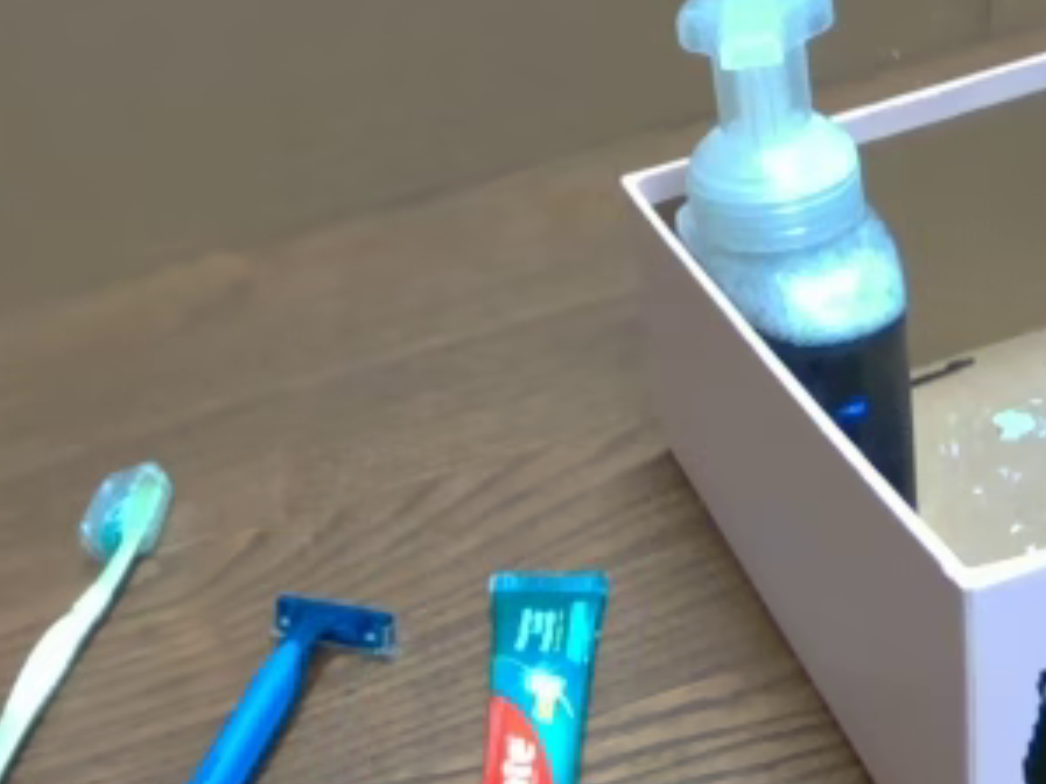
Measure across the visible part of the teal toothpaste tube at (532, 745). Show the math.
Actual span ≈ 2.3 cm
Endpoints: (489, 742), (580, 749)
Apparent span = sqrt((580 - 489)^2 + (749 - 742)^2) = 91 px
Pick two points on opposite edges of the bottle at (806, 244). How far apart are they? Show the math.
Actual span ≈ 4.4 cm
Endpoints: (707, 270), (883, 225)
Apparent span = sqrt((883 - 707)^2 + (270 - 225)^2) = 182 px
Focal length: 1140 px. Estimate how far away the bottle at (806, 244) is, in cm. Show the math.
Depth = focal length * actual span / apparent span = 1140 * 4.4 / 182 = 27.6 cm
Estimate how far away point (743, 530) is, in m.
0.33
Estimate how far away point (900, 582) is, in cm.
21.4
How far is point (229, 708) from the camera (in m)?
0.34
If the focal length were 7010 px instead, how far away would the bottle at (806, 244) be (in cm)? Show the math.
Depth = focal length * actual span / apparent span = 7010 * 4.4 / 182 = 169.5 cm
